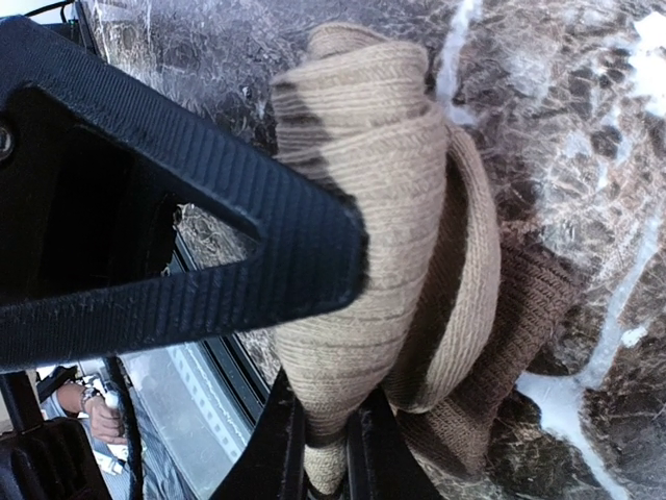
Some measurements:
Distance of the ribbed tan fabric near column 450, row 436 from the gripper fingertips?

0.035 m

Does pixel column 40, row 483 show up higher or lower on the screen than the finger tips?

lower

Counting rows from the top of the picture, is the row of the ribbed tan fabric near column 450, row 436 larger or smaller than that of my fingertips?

larger

